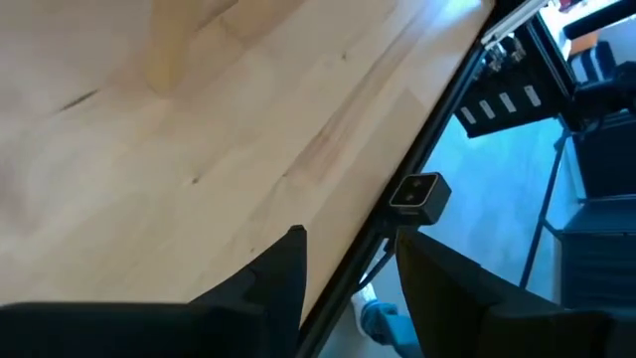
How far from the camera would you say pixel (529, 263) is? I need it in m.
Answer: approximately 2.100 metres
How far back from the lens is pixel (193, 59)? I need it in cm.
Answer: approximately 25.1 centimetres
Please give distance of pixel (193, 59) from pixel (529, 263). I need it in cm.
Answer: approximately 244.6 centimetres
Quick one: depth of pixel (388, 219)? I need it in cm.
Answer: approximately 32.7 centimetres
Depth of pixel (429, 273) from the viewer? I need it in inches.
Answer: approximately 3.1 inches
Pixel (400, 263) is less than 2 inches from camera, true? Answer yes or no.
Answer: no
